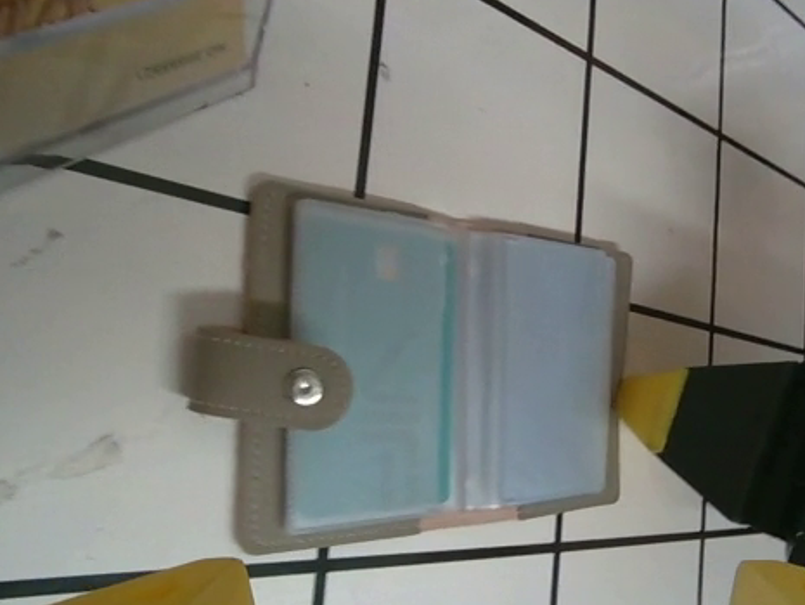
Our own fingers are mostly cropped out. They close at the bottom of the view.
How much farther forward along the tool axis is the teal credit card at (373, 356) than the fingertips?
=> 4.5 inches
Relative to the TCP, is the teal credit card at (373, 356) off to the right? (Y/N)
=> N
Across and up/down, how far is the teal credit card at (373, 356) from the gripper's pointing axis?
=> left 1.4 inches / down 0.9 inches
